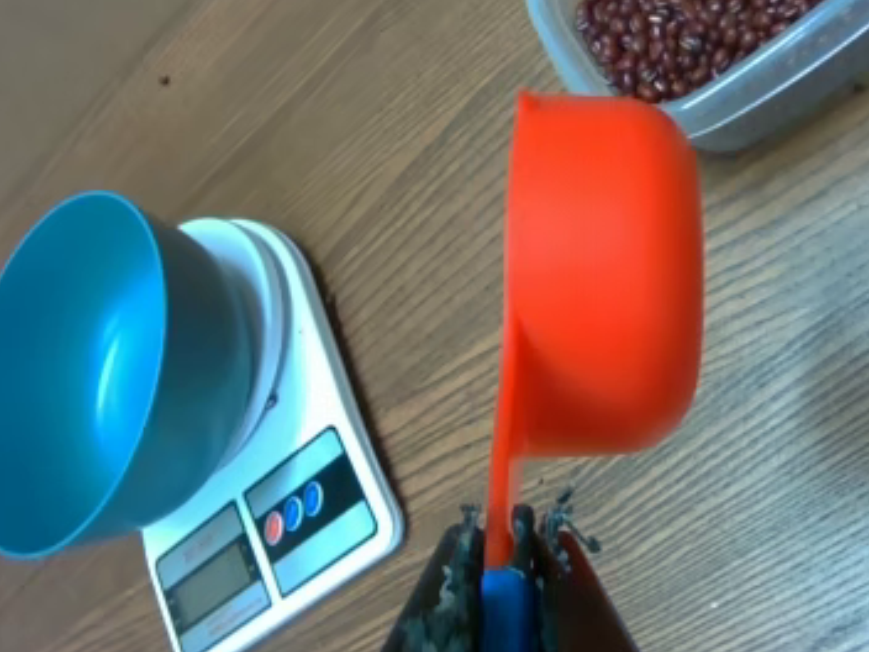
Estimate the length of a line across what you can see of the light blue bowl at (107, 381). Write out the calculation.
True size ≈ 16.0 cm
Opposite edges: (16, 556), (179, 229)
Size in pixels = √((179 − 16)² + (556 − 229)²) = 365 px
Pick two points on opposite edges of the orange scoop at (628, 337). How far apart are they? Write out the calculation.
True size ≈ 2.5 cm
Opposite edges: (504, 329), (699, 342)
Size in pixels = √((699 − 504)² + (342 − 329)²) = 195 px
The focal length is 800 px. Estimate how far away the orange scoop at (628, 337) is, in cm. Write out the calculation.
Depth = focal length × true size / size in pixels = 800 × 2.5 / 195 = 10.3 cm
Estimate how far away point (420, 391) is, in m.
0.379
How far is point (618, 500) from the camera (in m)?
0.315
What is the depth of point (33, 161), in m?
0.642
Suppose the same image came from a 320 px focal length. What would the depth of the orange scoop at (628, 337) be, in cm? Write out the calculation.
Depth = focal length × true size / size in pixels = 320 × 2.5 / 195 = 4.1 cm
